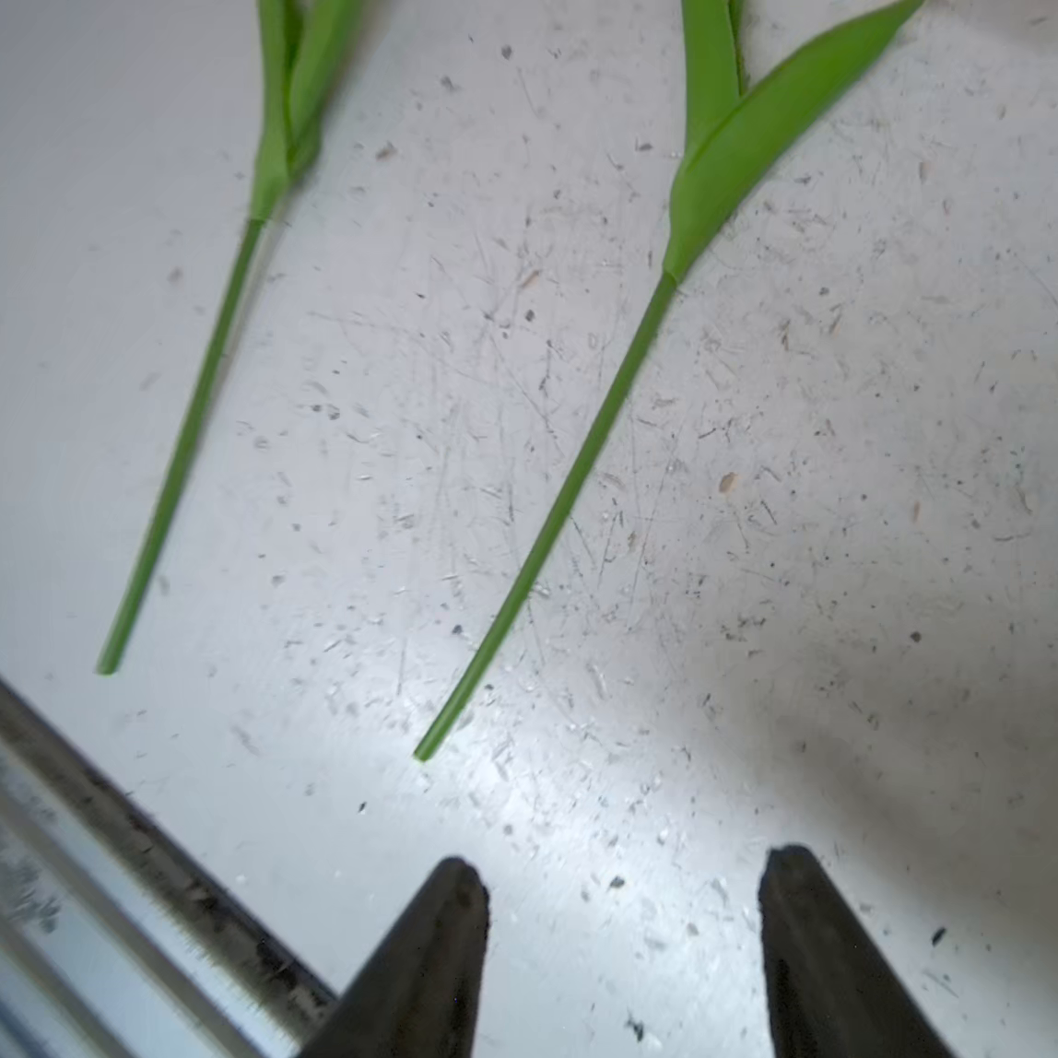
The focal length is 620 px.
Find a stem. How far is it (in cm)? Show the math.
Position in the image: (667, 286)
Opposite edges: (426, 759), (675, 281)
Apparent size = sqrt((675 - 426)^2 + (759 - 281)^2) = 539 px
Physical size: about 16.7 cm
Distance from the camera = focal length * physical size / apparent size = 620 * 16.7 / 539 = 19.2 cm
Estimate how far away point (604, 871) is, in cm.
18.9
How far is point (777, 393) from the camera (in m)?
0.20
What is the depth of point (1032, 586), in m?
0.18
